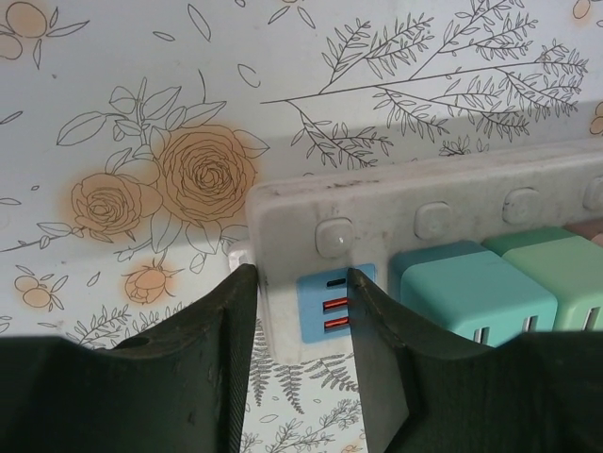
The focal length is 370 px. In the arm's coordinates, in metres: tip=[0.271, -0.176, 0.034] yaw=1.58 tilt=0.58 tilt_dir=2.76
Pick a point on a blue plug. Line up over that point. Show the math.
Blue plug: pixel (326, 302)
Where the gripper would land: (301, 273)
Offset right in the image ≈ 0.011 m
Offset up in the image ≈ -0.014 m
Image right, in the arm's axes = (cos(yaw), sin(yaw)) = (cos(1.58), sin(1.58)) = (-0.009, 1.000)
Image up, in the arm's axes = (-sin(yaw), cos(yaw)) = (-1.000, -0.009)
Move = offset right × image right + offset up × image up = 0.011 × (-0.009, 1.000) + (-0.014) × (-1.000, -0.009) = (0.014, 0.011) m
Goal = tip + move = (0.271, -0.176) + (0.014, 0.011) = (0.285, -0.165) m
Distance to move = √(0.014² + 0.011²) = 0.018 m
Lined up already (within 0.02 m)? 0.018 < 0.02, so yes
